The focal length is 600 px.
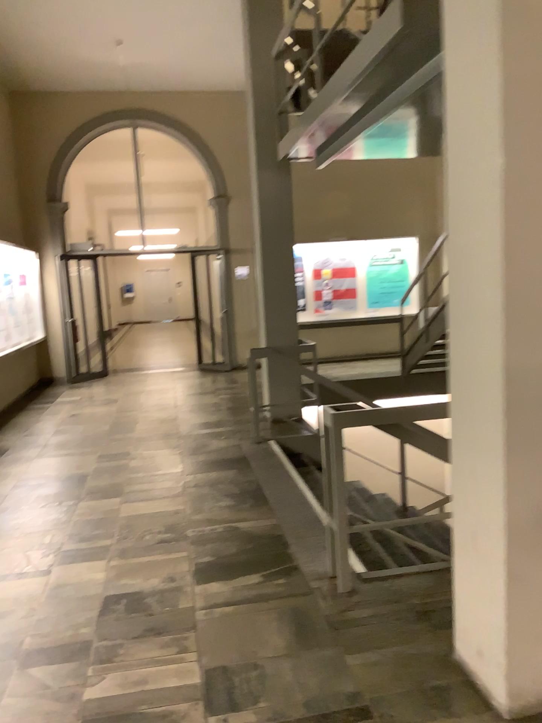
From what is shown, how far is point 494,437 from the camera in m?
2.08

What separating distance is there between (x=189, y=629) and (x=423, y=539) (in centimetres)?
172

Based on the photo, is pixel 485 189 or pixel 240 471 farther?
pixel 240 471

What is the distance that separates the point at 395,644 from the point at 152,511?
2.09 meters

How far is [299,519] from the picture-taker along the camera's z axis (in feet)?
12.5

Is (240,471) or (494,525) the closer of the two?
(494,525)

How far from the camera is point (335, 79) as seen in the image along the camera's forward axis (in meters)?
3.76

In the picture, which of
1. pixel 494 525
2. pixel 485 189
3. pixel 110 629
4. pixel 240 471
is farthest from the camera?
pixel 240 471

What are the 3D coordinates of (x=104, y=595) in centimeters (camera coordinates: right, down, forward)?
(-83, 121, 301)

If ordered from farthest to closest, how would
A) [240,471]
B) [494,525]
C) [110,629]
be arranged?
[240,471], [110,629], [494,525]

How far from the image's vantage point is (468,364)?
81.8 inches

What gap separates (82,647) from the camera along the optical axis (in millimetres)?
2592

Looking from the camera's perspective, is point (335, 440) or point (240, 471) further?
point (240, 471)

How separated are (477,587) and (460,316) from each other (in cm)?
98

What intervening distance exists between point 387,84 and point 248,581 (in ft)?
9.36

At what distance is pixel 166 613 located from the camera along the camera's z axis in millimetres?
2826

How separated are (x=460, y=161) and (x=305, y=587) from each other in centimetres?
212

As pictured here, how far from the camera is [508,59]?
1.85 metres

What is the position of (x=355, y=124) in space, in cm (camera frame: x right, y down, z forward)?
(60, -161, 423)

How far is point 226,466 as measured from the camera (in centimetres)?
499

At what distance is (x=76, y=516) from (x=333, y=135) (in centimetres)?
342

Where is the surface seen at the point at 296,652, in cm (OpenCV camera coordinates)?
(11, 124, 248)

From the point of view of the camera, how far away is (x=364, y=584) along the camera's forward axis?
2.98 m
